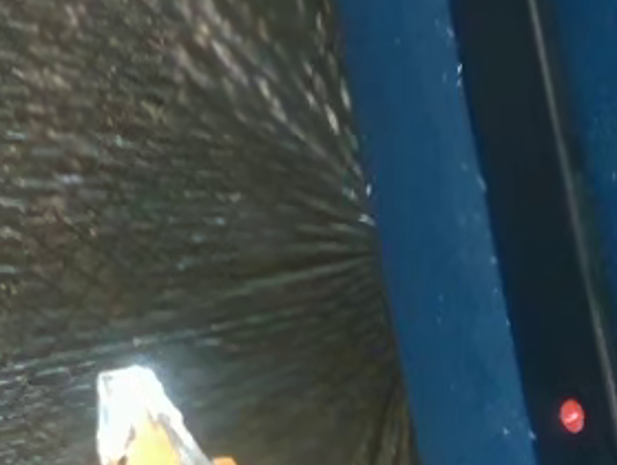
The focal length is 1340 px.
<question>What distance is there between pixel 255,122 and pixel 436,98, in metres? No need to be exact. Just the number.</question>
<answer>0.11</answer>
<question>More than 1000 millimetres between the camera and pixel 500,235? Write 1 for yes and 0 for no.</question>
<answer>0</answer>
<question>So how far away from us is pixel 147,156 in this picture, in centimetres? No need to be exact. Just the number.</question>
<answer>40</answer>
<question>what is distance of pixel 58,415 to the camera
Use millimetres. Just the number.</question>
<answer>371</answer>
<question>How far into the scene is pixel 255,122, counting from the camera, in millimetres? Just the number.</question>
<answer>424</answer>
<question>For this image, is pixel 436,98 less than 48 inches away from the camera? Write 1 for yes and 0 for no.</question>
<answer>1</answer>
